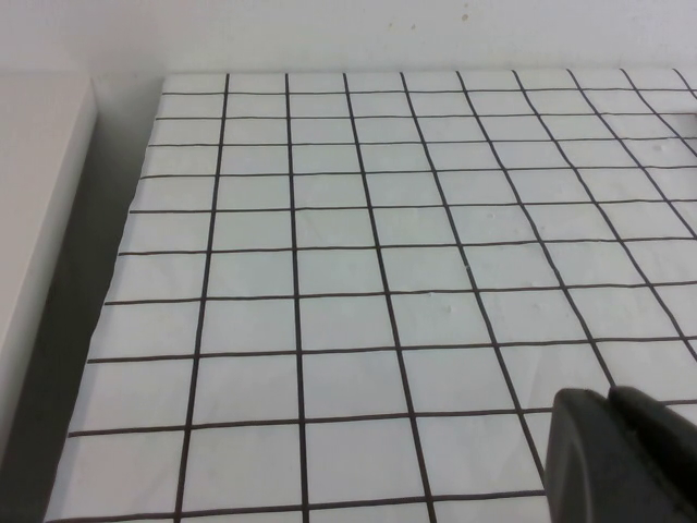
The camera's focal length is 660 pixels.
What's the distance from my viewpoint to the surface at (344, 394)? Reply in plain English. The depth is 31.8 centimeters.
What distance is there between the surface at (174, 125) and the white ledge at (39, 219)? Reply in plain English. Looks like 13.5 centimeters.
How far do you reckon the surface at (599, 275) is from the surface at (247, 340)? Reply in plain English. I get 21.1 centimeters.
Depth to the surface at (599, 275), please. Reply in plain English. 39.3 centimeters.
Quick one: depth of the white ledge at (39, 219)? Reply in plain English. Roughly 41.6 centimeters from the viewpoint.
How far off is the surface at (403, 347) from whoever took this picture? Reply in plain English. Around 34.3 centimeters.
